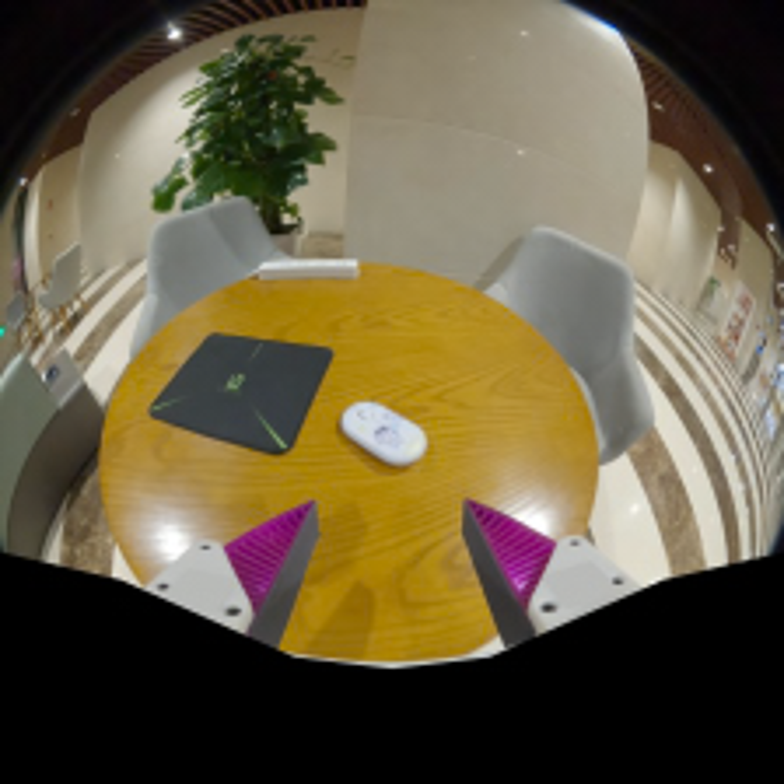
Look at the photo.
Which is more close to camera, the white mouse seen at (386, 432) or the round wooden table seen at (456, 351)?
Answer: That would be the white mouse.
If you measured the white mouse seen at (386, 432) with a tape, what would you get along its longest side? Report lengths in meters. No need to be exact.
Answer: Approximately 0.11 meters.
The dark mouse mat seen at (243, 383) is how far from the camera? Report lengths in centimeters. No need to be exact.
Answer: Somewhere near 41 centimeters.
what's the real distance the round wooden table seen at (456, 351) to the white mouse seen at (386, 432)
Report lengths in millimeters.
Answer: Just about 226 millimeters.
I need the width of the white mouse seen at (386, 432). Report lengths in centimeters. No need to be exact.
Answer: My estimate is 6 centimeters.
